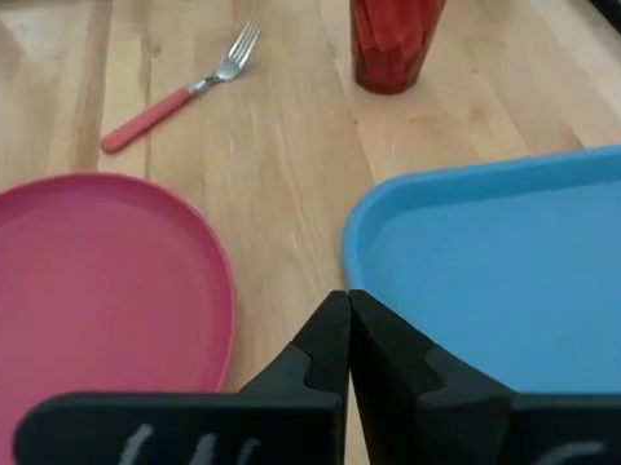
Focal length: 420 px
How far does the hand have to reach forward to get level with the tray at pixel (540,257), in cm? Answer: 18.1 centimetres
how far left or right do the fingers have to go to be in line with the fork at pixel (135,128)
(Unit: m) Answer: 0.162 metres to the left
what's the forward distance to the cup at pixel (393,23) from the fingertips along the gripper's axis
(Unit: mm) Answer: 273 millimetres
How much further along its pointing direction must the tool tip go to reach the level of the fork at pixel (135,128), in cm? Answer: 28.8 centimetres
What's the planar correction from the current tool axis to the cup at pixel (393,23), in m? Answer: 0.060 metres to the right; 0.098 metres up
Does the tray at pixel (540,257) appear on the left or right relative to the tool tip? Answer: Right
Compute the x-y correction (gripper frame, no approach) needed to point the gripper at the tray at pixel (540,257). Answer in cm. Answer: 16.0 centimetres to the right; 6.4 centimetres down
